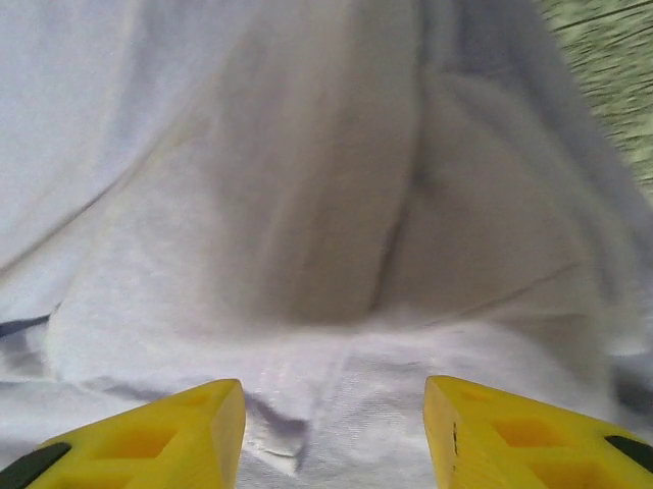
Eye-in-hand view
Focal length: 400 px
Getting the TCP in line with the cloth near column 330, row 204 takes 0.1 centimetres to the left and 2.6 centimetres up.
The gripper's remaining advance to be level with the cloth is 6.0 centimetres.
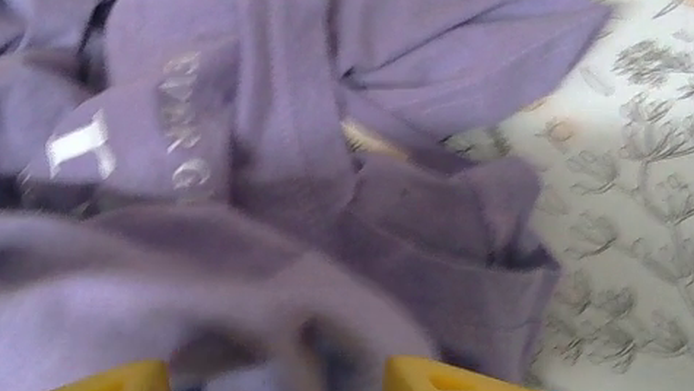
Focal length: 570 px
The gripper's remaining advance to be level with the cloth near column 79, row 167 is 13.3 centimetres.
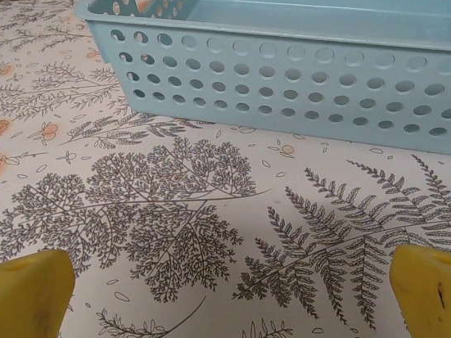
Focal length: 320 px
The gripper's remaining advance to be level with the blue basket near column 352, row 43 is 9.4 centimetres.
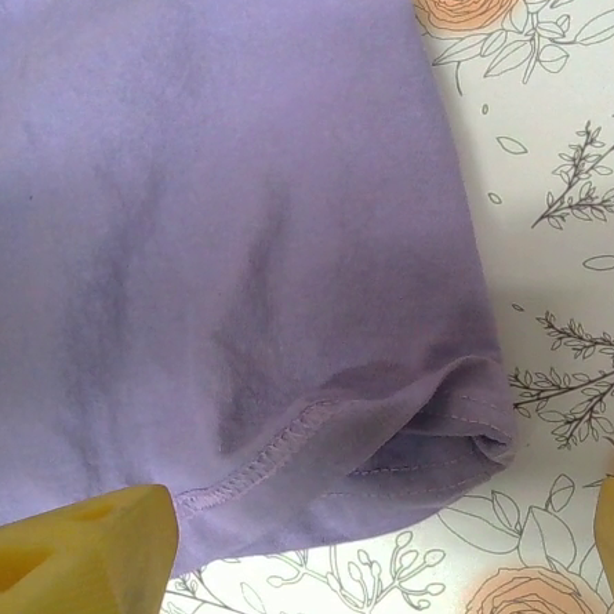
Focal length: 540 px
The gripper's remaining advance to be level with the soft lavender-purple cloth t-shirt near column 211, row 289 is 8.9 centimetres.
